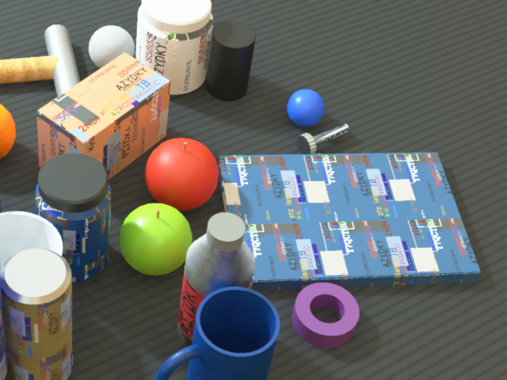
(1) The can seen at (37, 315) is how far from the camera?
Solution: 0.750 m
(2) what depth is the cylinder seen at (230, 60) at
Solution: 1.062 m
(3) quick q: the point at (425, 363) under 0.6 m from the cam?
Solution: no
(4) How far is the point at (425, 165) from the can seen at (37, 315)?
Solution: 0.472 m
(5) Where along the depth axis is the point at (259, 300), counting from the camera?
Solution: 0.807 m
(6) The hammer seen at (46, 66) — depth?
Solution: 1.073 m
